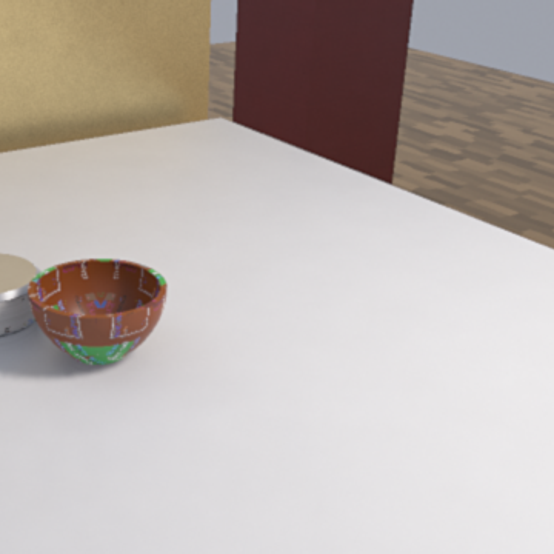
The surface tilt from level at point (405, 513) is 0°.
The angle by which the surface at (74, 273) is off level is 82°.
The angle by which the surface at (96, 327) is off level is 83°.
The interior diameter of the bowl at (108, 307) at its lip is 8.7 cm.
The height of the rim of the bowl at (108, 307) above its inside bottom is 4.6 cm.
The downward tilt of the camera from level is 25°.
